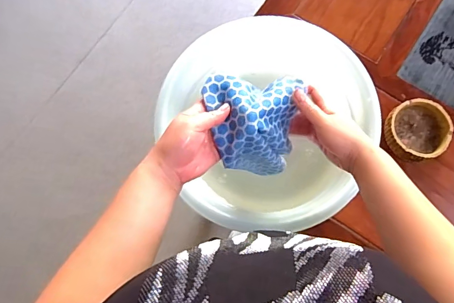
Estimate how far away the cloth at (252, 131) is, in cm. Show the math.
Endpoints: (201, 89), (304, 89)
Real span: about 15.4 cm
Span in the image = 304 - 201 = 103 px
Focal length: about 370 px
Distance = focal length * real span / span in the image = 370 * 15.4 / 103 = 55.3 cm
